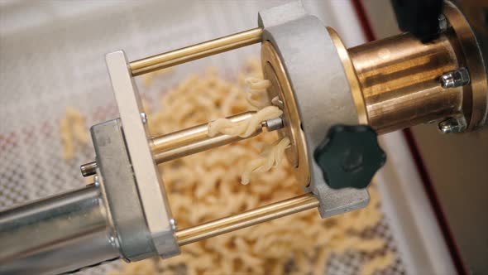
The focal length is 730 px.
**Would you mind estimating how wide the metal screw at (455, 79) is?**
0.009 meters

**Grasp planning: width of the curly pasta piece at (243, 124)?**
0.009 meters

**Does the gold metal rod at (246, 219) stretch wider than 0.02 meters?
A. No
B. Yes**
A

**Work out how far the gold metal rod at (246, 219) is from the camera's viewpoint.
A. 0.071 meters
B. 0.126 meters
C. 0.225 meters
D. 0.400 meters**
D

